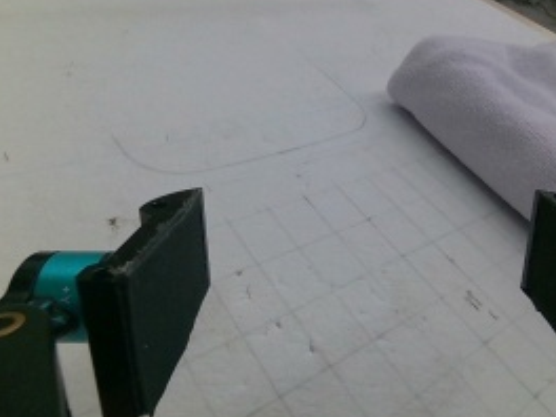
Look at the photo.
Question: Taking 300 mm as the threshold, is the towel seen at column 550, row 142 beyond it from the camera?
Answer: no

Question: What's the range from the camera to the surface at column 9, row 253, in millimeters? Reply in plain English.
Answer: From the lens, the surface at column 9, row 253 is about 163 mm away.

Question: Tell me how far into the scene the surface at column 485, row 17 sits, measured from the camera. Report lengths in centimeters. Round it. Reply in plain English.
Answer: Measured from the camera, the surface at column 485, row 17 is 48 cm away.

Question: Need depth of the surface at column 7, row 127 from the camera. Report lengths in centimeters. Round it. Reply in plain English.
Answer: Relative to the camera, the surface at column 7, row 127 sits at a depth of 21 cm.

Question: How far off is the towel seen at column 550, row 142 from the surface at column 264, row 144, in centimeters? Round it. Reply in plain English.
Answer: Straight-line distance, the surface at column 264, row 144 to the towel seen at column 550, row 142: 14 cm.

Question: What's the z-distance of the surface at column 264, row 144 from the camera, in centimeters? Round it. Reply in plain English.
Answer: The estimated depth of the surface at column 264, row 144 from the camera is 23 cm.

